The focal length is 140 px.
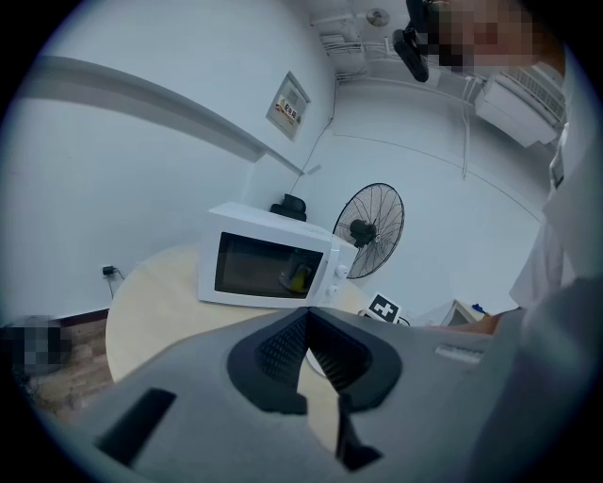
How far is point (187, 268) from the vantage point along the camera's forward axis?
1.394 feet

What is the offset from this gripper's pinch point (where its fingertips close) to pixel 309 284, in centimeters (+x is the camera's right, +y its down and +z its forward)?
(0.6, 8.7, 31.6)

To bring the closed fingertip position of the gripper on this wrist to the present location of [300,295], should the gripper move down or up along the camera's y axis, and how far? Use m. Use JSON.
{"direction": "down", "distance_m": 0.124}

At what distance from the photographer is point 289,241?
1.153 feet

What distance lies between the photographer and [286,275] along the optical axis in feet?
1.275

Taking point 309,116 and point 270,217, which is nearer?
point 270,217

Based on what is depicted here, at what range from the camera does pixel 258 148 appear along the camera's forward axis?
3.804ft

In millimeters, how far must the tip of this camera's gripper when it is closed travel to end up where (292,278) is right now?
298

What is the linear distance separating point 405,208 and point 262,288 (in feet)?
5.235

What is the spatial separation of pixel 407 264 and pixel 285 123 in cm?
191.7

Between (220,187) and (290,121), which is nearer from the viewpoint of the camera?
(220,187)

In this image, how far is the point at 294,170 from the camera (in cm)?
158.4

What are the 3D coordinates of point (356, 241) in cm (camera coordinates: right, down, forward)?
(43.0, 2.6, 114.8)

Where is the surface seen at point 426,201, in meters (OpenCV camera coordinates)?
(1.290, -0.399, 1.223)

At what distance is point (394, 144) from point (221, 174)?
1.816 meters

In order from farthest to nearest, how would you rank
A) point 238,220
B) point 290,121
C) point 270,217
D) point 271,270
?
point 290,121
point 270,217
point 271,270
point 238,220

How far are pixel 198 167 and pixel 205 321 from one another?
1.043 metres

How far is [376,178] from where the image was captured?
143.4 cm

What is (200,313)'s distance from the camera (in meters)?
0.291

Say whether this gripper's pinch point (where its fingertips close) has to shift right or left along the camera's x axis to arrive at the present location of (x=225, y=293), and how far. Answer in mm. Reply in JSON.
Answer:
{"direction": "left", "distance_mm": 219}

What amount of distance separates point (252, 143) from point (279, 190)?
56.1cm

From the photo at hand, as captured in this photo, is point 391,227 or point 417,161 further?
point 417,161

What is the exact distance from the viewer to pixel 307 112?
128.8 centimetres

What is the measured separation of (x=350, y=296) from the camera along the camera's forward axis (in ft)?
2.126

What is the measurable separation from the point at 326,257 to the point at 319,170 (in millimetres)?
1600

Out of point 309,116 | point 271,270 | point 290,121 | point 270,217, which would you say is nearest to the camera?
point 271,270

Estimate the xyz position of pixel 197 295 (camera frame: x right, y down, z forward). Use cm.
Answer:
(-31.0, 16.4, 33.8)
